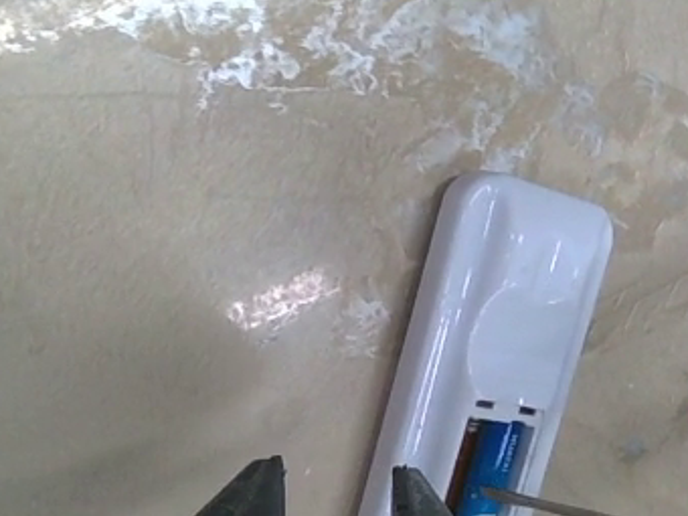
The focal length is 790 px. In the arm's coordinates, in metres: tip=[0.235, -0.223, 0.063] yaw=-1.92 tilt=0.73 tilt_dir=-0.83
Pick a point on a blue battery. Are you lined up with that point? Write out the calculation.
Blue battery: at (498, 444)
Spot straight below the gripper: (263, 407)
Error right in the picture ≈ 0.056 m
Error up in the picture ≈ -0.011 m
Picture right, in the arm's axes = (cos(yaw), sin(yaw)) = (cos(-1.92), sin(-1.92)) = (-0.342, -0.940)
Picture up, in the arm's axes = (-sin(yaw), cos(yaw)) = (0.940, -0.342)
Move = error right · picture right + error up · picture up = 0.056 · (-0.342, -0.940) + (-0.011) · (0.940, -0.342) = (-0.029, -0.049) m
Goal = tip + move = (0.235, -0.223) + (-0.029, -0.049) = (0.206, -0.272) m
Distance to move = √((-0.029)² + (-0.049)²) = 0.057 m
Lined up (within 0.02 m)? 0.057 ≥ 0.02, so no
